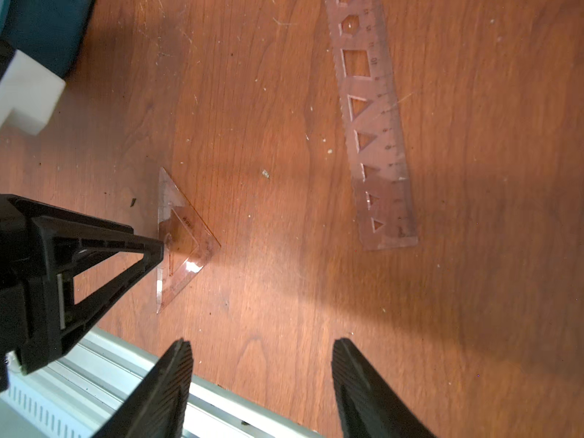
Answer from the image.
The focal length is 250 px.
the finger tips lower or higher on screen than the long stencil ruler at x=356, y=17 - lower
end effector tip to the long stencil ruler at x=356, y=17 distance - 7.3 in
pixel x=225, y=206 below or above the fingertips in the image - above
